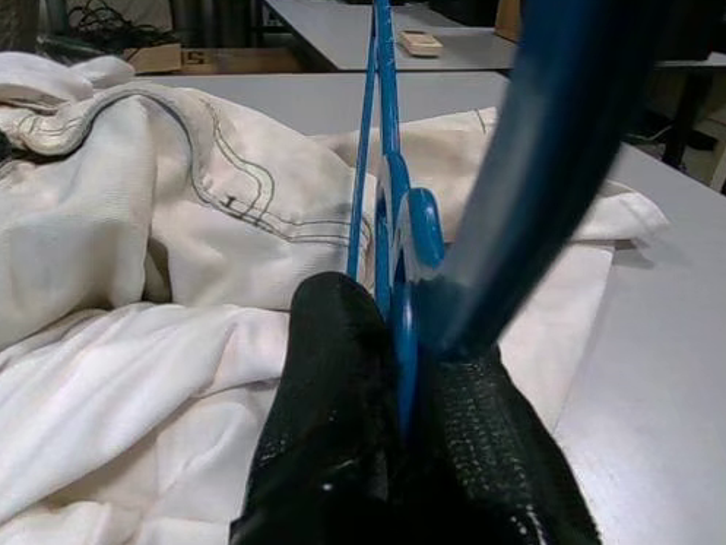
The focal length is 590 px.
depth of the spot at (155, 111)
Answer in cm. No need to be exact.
Close to 25 centimetres.

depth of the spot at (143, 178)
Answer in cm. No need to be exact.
Close to 23 centimetres.

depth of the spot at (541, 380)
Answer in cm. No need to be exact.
Close to 26 centimetres.

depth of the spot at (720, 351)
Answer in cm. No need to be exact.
Close to 30 centimetres.

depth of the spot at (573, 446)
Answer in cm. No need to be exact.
Close to 24 centimetres.

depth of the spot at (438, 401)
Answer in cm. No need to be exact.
Close to 7 centimetres.

